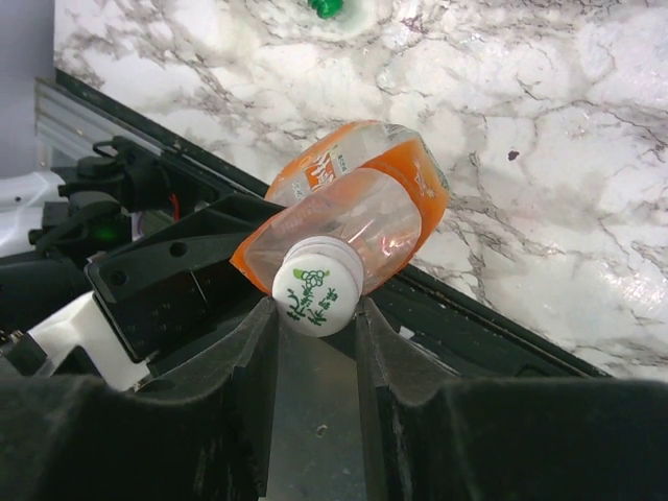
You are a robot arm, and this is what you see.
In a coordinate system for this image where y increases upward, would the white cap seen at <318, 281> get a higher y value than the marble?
no
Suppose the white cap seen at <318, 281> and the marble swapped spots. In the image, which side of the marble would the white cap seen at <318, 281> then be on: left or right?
right
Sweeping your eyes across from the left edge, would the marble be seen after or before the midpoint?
after
